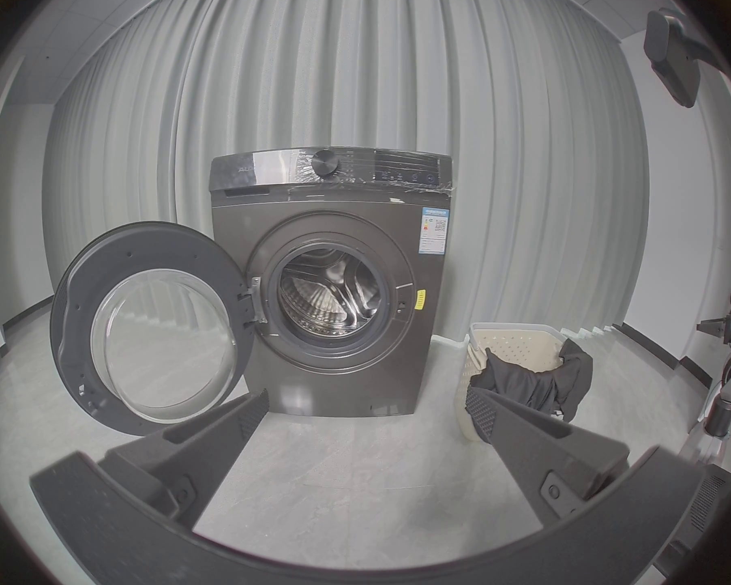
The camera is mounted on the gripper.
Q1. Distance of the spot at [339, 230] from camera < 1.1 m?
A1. Yes

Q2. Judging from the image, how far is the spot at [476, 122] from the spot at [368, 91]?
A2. 0.537 m

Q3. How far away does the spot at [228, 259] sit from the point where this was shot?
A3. 0.412 m

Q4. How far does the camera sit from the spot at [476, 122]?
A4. 0.767 m

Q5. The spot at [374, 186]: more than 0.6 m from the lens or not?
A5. No

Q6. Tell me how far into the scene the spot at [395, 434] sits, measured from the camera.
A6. 0.650 m

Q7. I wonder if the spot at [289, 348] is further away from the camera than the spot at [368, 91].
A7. No

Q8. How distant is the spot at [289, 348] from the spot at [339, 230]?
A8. 0.365 m

